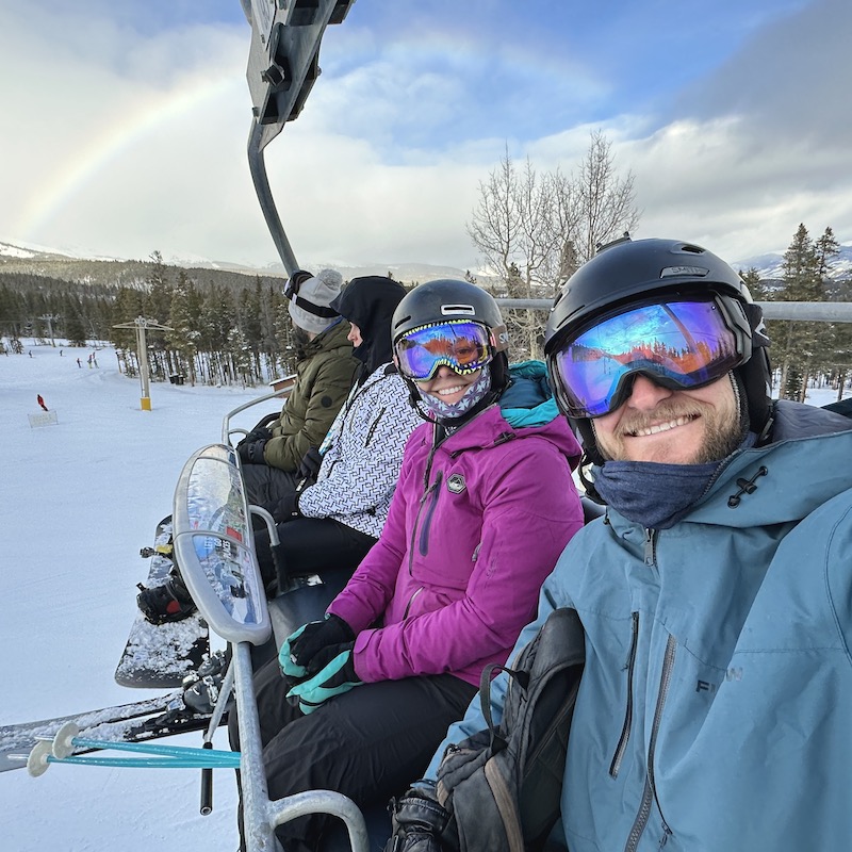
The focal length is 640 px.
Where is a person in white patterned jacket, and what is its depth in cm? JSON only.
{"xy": [348, 453], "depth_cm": 150.2}
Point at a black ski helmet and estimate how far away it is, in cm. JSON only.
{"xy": [644, 283], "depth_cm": 70.3}
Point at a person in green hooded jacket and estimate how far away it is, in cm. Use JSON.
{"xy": [307, 393], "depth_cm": 194.8}
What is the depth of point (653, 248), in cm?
72.4
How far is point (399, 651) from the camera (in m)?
0.92
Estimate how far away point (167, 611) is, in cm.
151.8
